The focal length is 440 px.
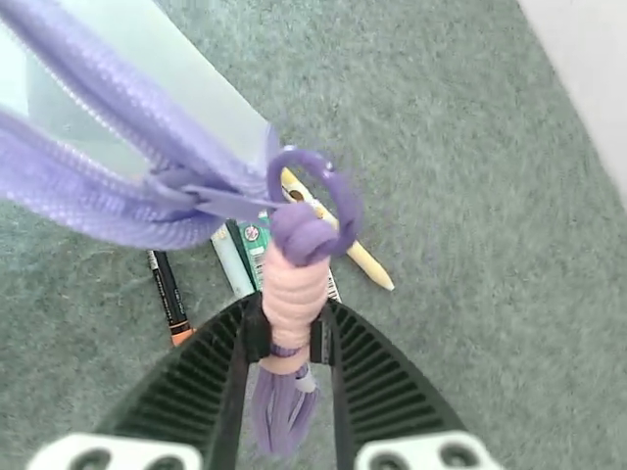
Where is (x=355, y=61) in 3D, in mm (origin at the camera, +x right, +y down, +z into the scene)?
(24, -130, 330)

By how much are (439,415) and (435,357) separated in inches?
10.02

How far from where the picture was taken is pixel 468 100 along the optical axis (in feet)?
1.188

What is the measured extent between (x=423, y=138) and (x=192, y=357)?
286 mm

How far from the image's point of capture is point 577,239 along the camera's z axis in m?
0.385

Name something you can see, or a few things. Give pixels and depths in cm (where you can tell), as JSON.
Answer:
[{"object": "slider ring", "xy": [313, 187]}, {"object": "cream stick", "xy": [358, 257], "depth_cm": 30.7}]

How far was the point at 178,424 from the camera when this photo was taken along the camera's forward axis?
3.20 inches

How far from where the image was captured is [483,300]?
34.5 centimetres

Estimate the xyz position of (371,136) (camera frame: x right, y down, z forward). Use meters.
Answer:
(0.036, -0.074, 0.328)

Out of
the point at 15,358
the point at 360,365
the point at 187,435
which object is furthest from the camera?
the point at 15,358

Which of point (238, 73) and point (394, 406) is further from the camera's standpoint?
point (238, 73)

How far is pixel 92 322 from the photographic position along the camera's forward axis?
254mm

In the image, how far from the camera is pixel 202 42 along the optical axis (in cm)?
29.3

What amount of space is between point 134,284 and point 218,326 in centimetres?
17.5

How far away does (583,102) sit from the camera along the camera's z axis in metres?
0.398

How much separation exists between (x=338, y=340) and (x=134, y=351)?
0.193 m

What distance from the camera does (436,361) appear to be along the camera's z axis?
0.325 m

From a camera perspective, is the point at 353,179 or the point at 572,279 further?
the point at 572,279
